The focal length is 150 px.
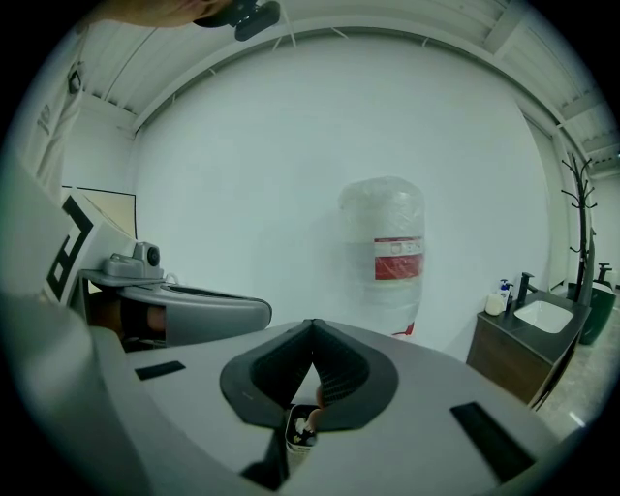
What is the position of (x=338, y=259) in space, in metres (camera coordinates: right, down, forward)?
(0.109, 0.049, 0.579)

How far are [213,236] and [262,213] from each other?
31.1 cm

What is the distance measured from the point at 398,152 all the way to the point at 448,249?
1.529 feet

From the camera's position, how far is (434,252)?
502 millimetres

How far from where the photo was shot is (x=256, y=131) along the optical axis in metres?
0.619

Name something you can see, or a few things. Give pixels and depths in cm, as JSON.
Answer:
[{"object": "bottle", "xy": [386, 252], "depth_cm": 31.9}]

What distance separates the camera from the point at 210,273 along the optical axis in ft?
2.283

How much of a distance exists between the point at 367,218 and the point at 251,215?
51.5 centimetres

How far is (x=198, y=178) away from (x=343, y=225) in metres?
0.891

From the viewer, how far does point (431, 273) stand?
0.508m

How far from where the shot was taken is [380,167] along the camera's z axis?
20.75 inches

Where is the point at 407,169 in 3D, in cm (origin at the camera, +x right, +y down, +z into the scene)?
(40.2, -32.7, 50.6)

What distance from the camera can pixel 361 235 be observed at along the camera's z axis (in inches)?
13.74

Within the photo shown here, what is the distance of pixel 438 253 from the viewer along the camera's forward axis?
1.637ft

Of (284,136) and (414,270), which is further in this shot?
(284,136)

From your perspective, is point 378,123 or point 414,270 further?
point 378,123

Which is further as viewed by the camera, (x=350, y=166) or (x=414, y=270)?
(x=350, y=166)

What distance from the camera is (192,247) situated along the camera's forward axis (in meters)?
0.716
